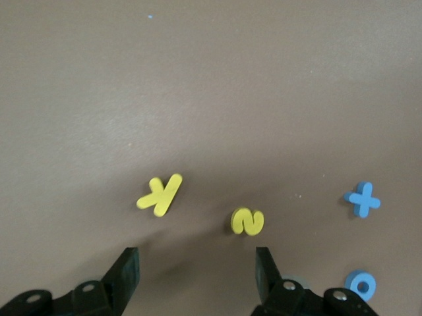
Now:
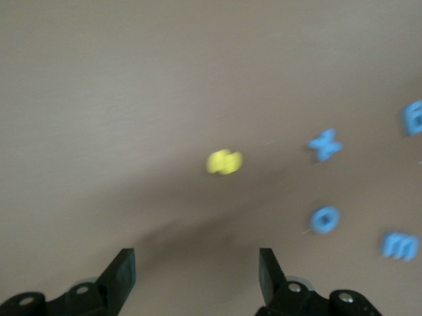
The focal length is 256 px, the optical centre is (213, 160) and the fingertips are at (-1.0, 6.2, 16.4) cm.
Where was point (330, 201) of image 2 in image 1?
[366, 266]
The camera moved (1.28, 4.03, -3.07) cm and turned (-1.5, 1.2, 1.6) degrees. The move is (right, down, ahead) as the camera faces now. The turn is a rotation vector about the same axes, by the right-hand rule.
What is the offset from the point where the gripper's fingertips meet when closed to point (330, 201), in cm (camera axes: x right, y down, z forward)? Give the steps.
Match in image 1: (366, 266)
Lens distortion: small
With the camera's turn undone = (366, 266) rotated by (1.5, -1.2, -1.6) degrees = (360, 253)
Shift in y = 253 - 201 = 52 px
Pixels from centre = 253 - 160 = 93 px
Depth = (focal length · move down - pixels from centre · move ahead) / shift = (256 · 4.03 - 93 · (-3.07)) / 52 = (1031.68 - (-285.51)) / 52 = 1317.19 / 52 = 25.3 cm
Right of the camera = (x - centre x) · depth / focal length = (330 - 213) · 25.3 / 256 = 11.6 cm
Down from the camera = (y - centre y) · depth / focal length = (201 - 160) · 25.3 / 256 = 4.1 cm
From the fingertips = (right, down, depth) - fingertips = (11.6, 4.1, 25.3) - (-1.0, 6.2, 16.4) = (12.6, -2.1, 8.9) cm
Between the fingers? no
